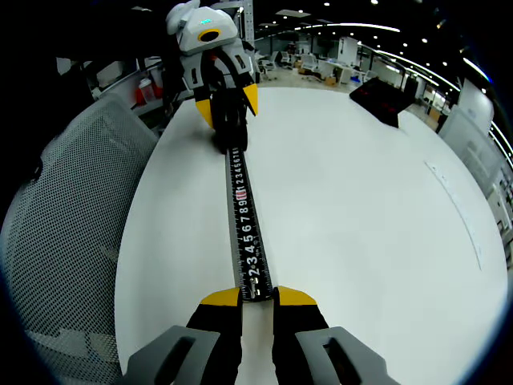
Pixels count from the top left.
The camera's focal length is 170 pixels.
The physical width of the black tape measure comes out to 3 centimetres.
